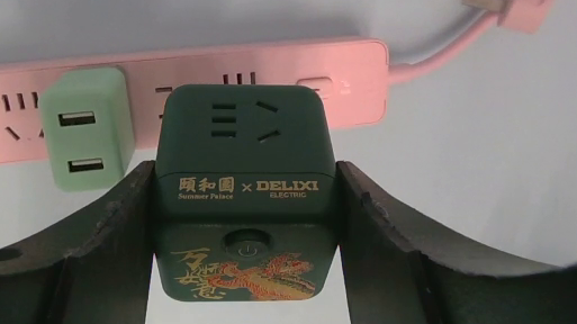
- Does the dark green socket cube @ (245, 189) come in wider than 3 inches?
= No
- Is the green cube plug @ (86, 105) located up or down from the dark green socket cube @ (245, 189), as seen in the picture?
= up
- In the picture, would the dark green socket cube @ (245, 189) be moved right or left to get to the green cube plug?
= left
